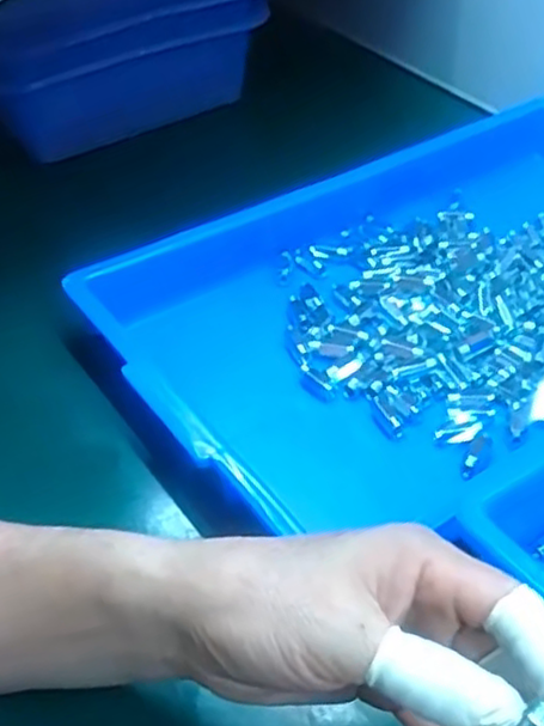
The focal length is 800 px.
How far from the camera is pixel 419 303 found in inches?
20.49

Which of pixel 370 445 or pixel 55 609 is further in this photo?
pixel 370 445

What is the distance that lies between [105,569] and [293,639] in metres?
0.082

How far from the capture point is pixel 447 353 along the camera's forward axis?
0.477m

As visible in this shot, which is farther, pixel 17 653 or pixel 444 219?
pixel 444 219

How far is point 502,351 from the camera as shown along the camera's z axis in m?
0.478

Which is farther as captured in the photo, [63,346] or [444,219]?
[444,219]

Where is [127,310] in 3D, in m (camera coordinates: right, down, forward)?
(-0.091, -0.031, 0.540)

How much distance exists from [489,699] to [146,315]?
38.5 cm

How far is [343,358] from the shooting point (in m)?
0.494

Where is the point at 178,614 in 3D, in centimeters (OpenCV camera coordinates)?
(-3.1, 8.5, 26.4)

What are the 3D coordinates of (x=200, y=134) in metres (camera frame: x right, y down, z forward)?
(-0.062, -0.205, 0.785)

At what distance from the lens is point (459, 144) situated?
630 millimetres

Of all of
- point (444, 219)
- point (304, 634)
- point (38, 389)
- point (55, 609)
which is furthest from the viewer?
point (444, 219)

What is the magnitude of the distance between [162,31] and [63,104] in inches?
3.87

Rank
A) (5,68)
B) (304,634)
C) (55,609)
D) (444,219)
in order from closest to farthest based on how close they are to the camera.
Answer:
(304,634), (55,609), (444,219), (5,68)

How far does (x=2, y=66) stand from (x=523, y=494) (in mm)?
520

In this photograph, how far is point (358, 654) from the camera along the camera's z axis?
0.759ft

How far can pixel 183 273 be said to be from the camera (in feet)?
1.814

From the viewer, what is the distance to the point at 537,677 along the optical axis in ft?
0.764

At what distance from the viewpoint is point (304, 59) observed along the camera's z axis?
2.689 ft

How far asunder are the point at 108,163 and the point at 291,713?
54.5cm

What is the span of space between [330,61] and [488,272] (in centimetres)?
37.6
